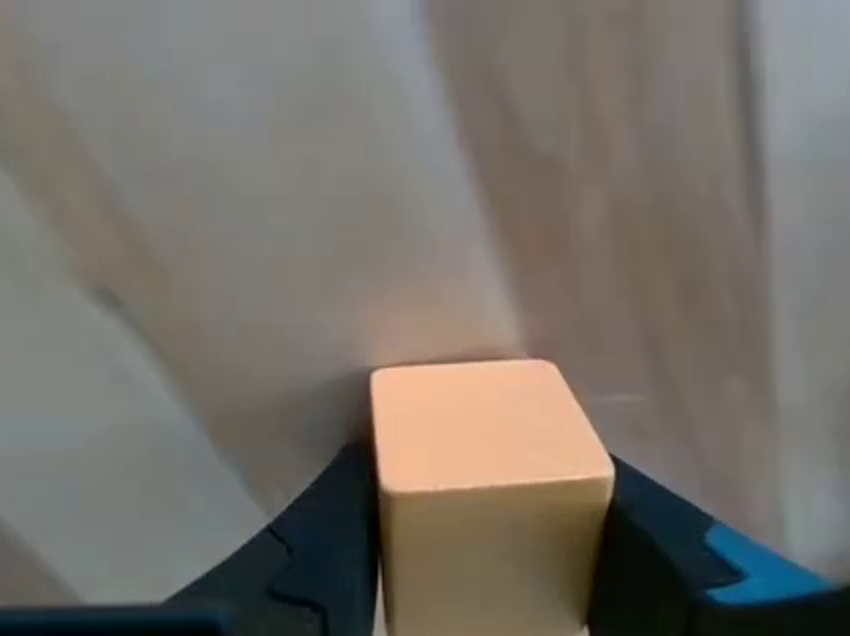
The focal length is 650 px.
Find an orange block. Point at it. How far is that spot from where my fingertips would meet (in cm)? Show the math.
Where the fingertips would meet: at (474, 473), depth ~ 10.9 cm
Orange block: at (493, 463), depth ~ 8.3 cm
Ahead = object depth - fingertip depth = 8.3 - 10.9 = -2.6 cm
Right of the fingertips ~ 0.0 cm
Down from the fingertips ~ -0.6 cm
Total distance = sqrt(ahead**2 + right**2 + down**2) = sqrt((-2.6)**2 + 0.0**2 + (-0.6)**2) = 2.7 cm
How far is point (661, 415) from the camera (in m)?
0.121
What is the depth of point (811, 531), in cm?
15.0
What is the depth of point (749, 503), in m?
0.140
